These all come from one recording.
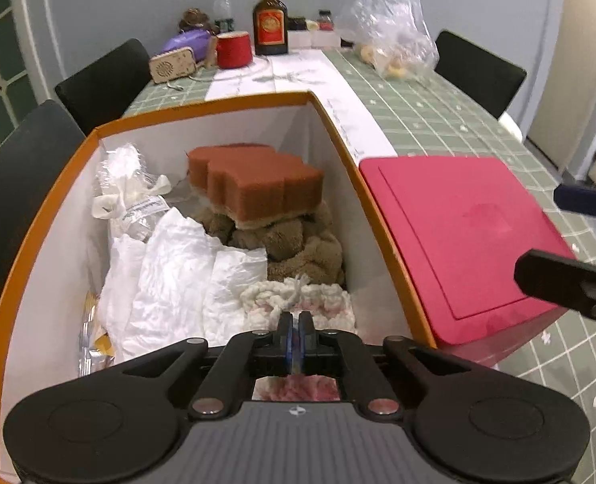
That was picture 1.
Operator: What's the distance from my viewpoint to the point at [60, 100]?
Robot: Its depth is about 15.5 inches.
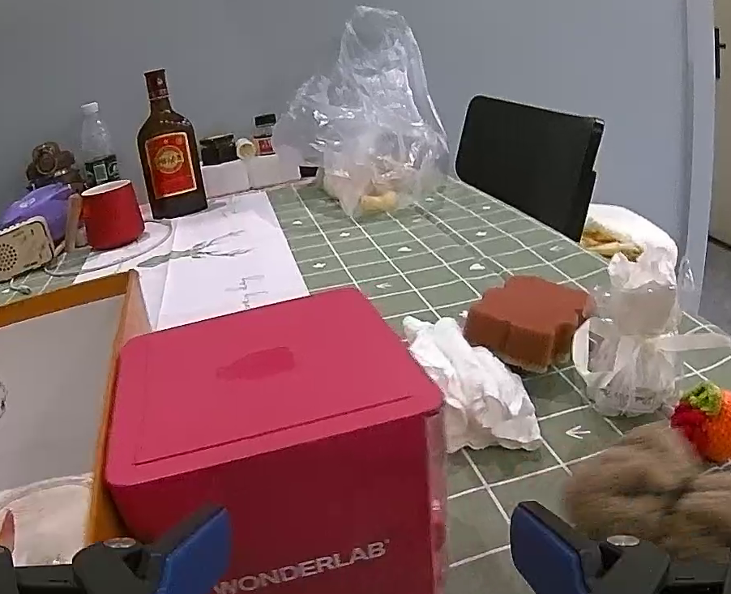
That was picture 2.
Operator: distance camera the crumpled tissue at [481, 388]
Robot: The camera is 13.4 inches from the crumpled tissue at [481, 388].
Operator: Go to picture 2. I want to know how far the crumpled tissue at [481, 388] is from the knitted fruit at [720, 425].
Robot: It's about 5.7 inches.
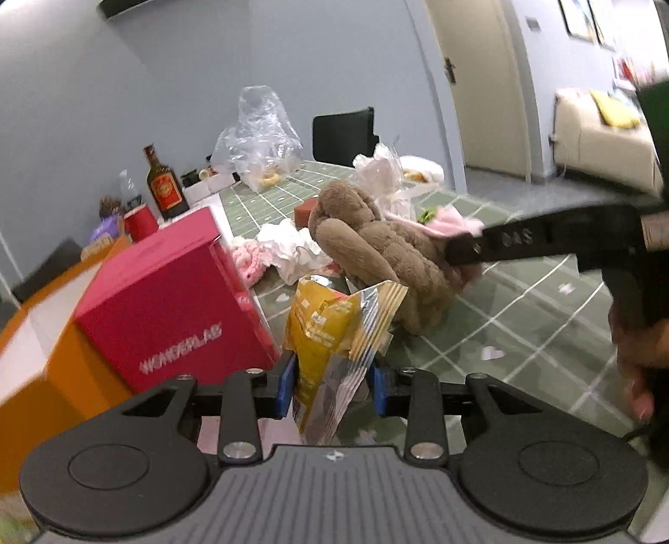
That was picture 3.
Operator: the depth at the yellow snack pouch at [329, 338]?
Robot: 4.8 inches or so.
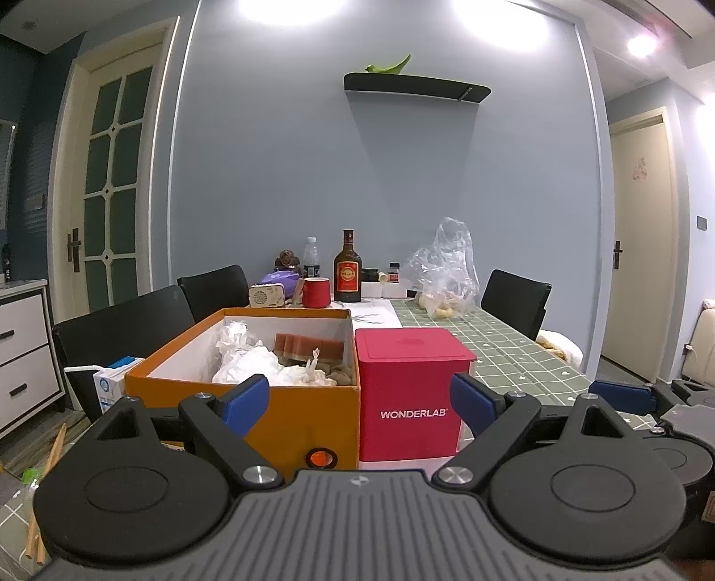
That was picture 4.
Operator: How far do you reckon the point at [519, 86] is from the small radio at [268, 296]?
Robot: About 56.9 inches.
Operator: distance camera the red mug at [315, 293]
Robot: 41.3 inches.
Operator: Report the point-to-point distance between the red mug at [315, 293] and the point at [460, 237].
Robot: About 23.3 inches.
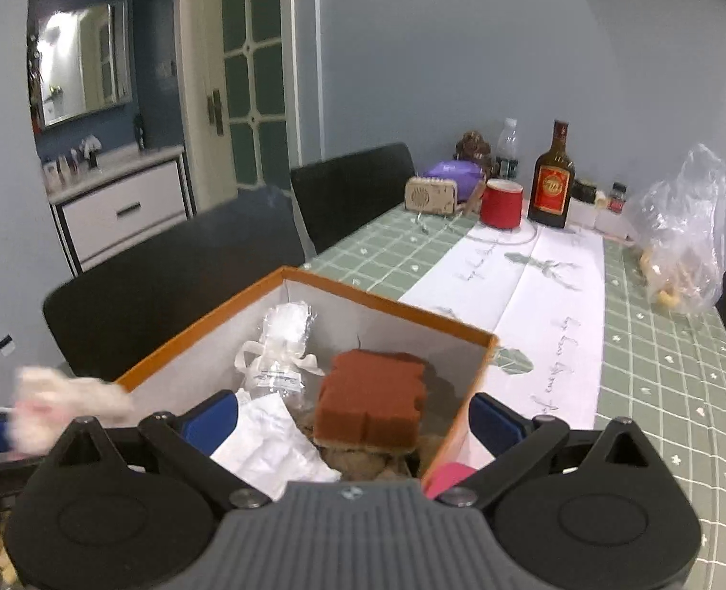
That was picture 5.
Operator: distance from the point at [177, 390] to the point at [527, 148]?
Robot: Roughly 38.2 inches in a straight line.
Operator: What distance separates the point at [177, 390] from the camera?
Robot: Somewhere near 10.4 inches.
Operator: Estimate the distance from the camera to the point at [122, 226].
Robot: 57.6 inches, roughly.
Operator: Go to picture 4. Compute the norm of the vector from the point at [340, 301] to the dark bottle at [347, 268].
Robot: It comes to 4.6 inches.
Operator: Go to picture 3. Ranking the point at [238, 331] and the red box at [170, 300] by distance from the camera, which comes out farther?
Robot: The point at [238, 331] is further away.
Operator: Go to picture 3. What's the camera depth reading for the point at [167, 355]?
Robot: Maybe 7.4 inches.
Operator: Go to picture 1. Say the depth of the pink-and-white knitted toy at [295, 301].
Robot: 5.8 inches from the camera.
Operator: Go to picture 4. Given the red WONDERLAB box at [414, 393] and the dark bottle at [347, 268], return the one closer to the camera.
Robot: The red WONDERLAB box, by the look of it.
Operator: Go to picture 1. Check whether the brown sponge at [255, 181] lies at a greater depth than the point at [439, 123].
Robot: No.
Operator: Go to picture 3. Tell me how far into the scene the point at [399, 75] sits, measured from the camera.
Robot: It's 48.8 inches away.
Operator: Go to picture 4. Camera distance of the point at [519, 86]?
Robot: 47.2 inches.
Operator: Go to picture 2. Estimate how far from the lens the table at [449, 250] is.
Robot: Depth: 26.9 inches.
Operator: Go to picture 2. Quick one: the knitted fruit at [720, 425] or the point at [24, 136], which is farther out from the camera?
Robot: That would be the point at [24, 136].
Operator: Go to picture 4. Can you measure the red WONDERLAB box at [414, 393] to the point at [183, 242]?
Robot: Close to 51.9 inches.
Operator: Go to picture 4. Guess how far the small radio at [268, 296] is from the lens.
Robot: 40.9 inches from the camera.
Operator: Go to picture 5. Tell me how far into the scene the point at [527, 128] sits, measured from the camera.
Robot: I'd say 32.4 inches.
